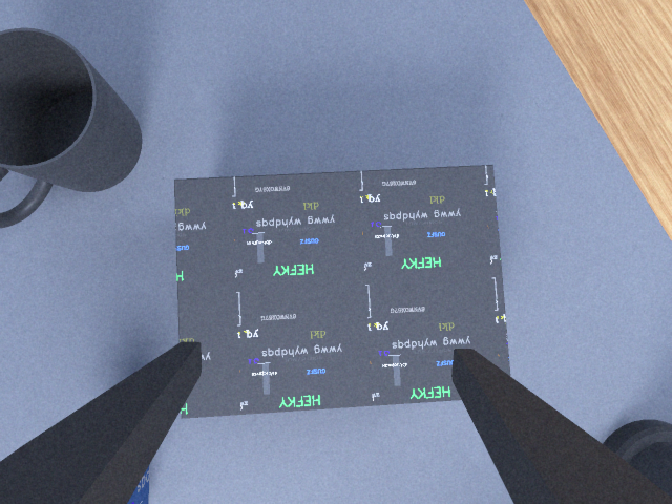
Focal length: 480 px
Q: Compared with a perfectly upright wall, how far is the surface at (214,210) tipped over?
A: 90 degrees
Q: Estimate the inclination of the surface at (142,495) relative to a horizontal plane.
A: 90 degrees
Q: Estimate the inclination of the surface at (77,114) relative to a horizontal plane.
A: 0 degrees
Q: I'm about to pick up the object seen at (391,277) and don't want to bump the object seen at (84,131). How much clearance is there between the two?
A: 5.9 cm
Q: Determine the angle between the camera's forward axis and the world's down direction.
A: 5 degrees
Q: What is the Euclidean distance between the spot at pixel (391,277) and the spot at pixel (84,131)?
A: 19.3 cm
